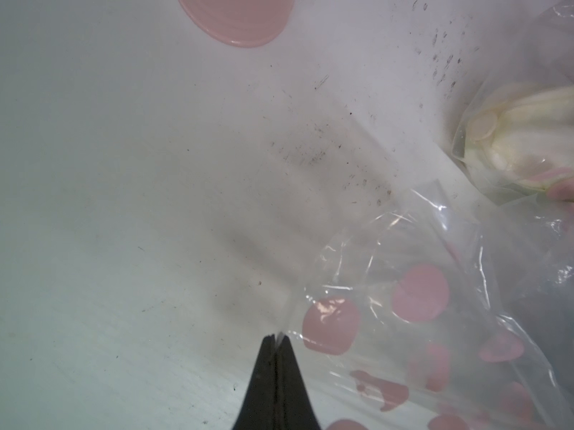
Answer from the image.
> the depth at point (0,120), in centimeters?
It's about 13.0 cm away.
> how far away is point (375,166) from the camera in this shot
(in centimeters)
About 21.8 cm.
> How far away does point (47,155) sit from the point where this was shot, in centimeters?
Estimated at 13.7 cm.
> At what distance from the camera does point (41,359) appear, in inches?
It's 5.2 in away.
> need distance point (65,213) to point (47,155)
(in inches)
It's about 1.3 in.
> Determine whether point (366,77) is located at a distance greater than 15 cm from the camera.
yes
